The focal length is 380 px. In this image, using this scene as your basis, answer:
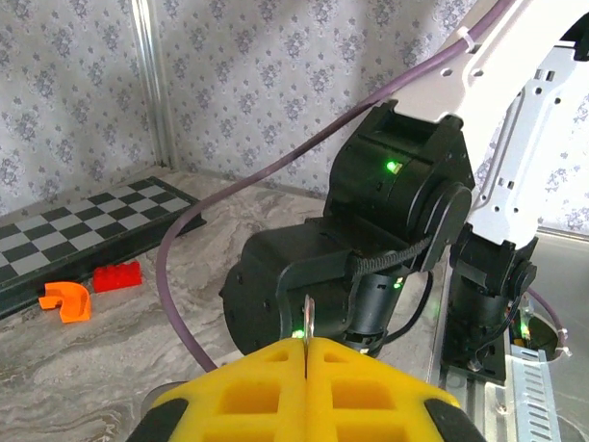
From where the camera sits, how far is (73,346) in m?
0.462

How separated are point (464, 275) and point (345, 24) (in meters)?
0.516

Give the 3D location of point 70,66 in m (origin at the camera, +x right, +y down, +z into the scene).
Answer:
(-0.439, -0.302, 0.737)

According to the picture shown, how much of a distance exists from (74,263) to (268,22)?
574mm

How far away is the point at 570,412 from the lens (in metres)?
0.392

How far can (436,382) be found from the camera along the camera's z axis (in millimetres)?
424

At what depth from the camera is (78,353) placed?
1.482 feet

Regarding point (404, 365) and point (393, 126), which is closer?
point (393, 126)

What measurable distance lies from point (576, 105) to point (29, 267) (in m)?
0.681

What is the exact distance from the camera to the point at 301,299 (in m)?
0.200

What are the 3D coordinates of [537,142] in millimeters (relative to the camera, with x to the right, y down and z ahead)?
(229, -74, 349)

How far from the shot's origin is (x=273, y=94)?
2.710ft

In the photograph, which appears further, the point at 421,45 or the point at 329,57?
the point at 329,57

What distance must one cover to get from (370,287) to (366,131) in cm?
10.3

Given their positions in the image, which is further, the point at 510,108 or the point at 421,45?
the point at 421,45

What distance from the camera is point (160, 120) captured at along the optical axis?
0.959 meters

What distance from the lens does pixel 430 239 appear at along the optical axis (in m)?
0.218

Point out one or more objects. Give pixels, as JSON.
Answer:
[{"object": "thin metal strip", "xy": [309, 320]}]
